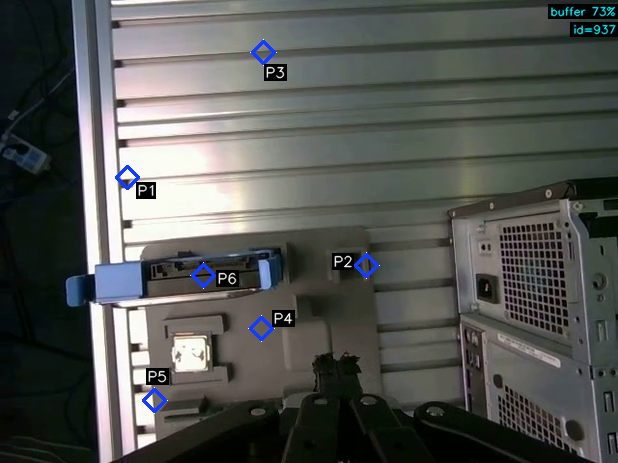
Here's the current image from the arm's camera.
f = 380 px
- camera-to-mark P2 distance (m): 0.330
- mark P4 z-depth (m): 0.361
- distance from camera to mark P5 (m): 0.356
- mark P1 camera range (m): 0.368
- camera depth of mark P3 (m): 0.377
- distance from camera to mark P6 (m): 0.216
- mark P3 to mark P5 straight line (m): 0.352
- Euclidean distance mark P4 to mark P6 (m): 0.160
